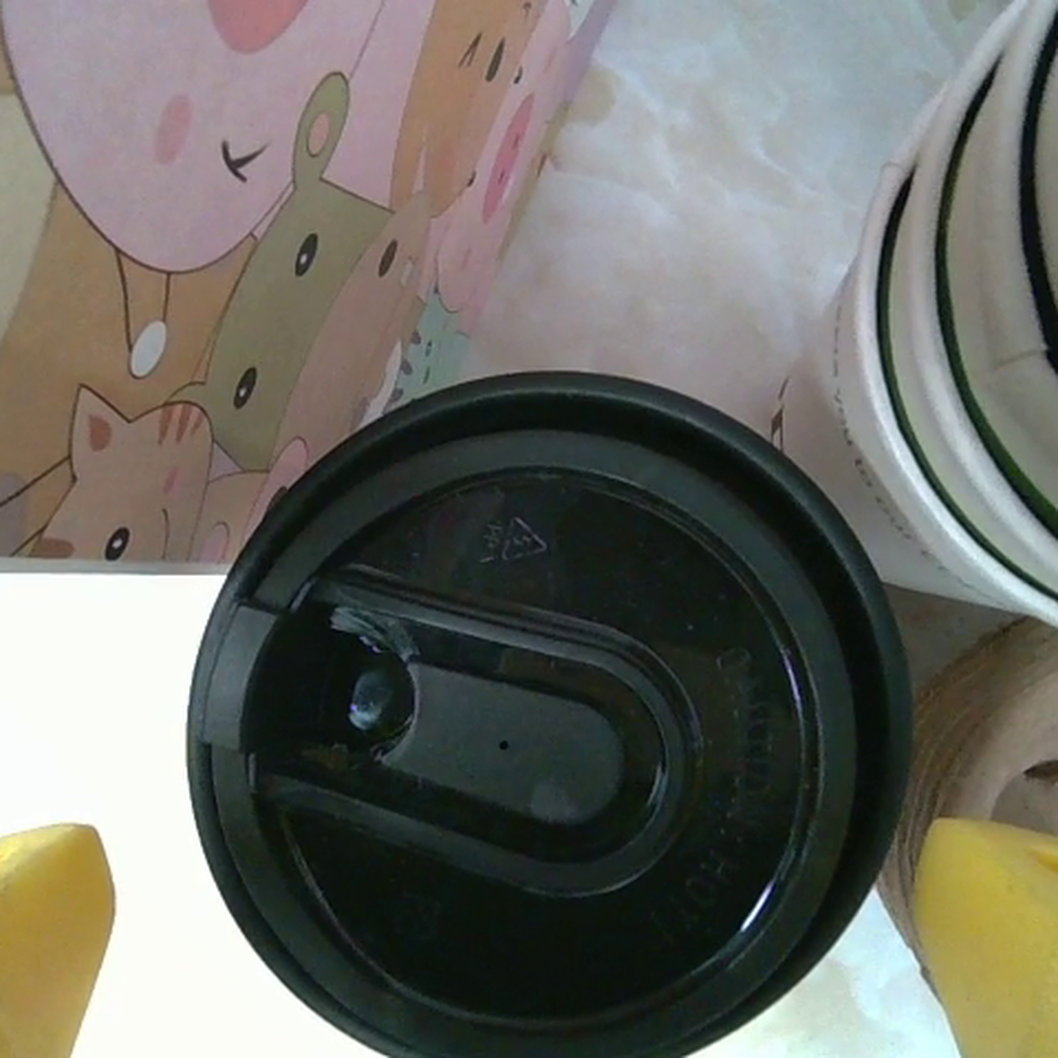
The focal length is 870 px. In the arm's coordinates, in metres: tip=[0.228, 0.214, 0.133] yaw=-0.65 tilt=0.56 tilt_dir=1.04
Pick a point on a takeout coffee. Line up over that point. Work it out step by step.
Takeout coffee: at (543, 739)
Spot straight below the gripper: (520, 844)
Gap right in the image ≈ 0.003 m
Gap up in the image ≈ 0.012 m
Image right, in the arm's axes = (cos(yaw), sin(yaw)) = (cos(-0.65), sin(-0.65)) = (0.796, -0.605)
Image up, in the arm's axes = (-sin(yaw), cos(yaw)) = (0.605, 0.796)
Move = gap right × image right + gap up × image up = 0.003 × (0.796, -0.605) + 0.012 × (0.605, 0.796) = (0.010, 0.008) m
Target = tip + move = (0.228, 0.214) + (0.010, 0.008) = (0.238, 0.222) m
Distance to move = √(0.010² + 0.008²) = 0.013 m
Lined up to begin with (within 0.02 m)? 0.013 < 0.02, so yes
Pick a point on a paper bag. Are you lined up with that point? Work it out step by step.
Paper bag: at (201, 243)
Spot straight below the gripper: (520, 844)
Gap right in the image ≈ -0.027 m
Gap up in the image ≈ 0.061 m
Image right, in the arm's axes = (cos(yaw), sin(yaw)) = (cos(-0.65), sin(-0.65)) = (0.796, -0.605)
Image up, in the arm's axes = (-sin(yaw), cos(yaw)) = (0.605, 0.796)
Move = gap right × image right + gap up × image up = -0.027 × (0.796, -0.605) + 0.061 × (0.605, 0.796) = (0.015, 0.065) m
Target = tip + move = (0.228, 0.214) + (0.015, 0.065) = (0.243, 0.279) m
Distance to move = √(0.015² + 0.065²) = 0.067 m
Lined up (within 0.02 m)? 0.067 ≥ 0.02, so no
